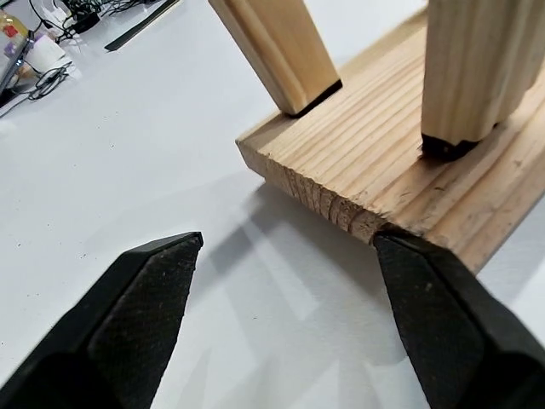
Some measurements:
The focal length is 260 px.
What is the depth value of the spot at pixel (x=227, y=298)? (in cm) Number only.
13.5
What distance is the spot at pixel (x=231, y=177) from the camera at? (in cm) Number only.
18.8
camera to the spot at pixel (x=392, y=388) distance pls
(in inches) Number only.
3.8
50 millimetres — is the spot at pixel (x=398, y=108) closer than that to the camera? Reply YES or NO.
NO
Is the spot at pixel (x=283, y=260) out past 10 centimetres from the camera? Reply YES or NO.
YES
